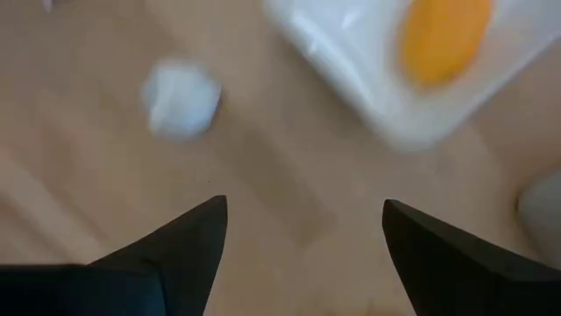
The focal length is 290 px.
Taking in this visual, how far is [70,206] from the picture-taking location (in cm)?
27.5

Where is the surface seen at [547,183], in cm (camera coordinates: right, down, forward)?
(21.6, 2.0, 23.0)

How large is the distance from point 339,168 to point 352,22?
12.0cm

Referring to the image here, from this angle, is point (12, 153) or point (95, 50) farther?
point (12, 153)

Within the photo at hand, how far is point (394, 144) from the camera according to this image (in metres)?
0.247

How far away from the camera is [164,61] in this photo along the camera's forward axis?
0.783 ft

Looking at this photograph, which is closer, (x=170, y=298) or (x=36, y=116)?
(x=170, y=298)

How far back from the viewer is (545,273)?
0.058 meters

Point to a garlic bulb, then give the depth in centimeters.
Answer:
(182, 107), 21.2 centimeters

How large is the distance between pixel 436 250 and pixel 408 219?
0.046 ft

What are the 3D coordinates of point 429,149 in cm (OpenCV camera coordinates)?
(12.8, -0.9, 24.6)

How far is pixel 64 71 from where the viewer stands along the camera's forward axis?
9.61 inches

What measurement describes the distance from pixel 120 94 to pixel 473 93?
0.299m

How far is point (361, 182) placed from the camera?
0.840 ft

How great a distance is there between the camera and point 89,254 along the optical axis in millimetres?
287

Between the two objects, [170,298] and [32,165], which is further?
[32,165]

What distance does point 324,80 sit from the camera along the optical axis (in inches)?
9.31

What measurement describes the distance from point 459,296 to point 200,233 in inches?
2.61
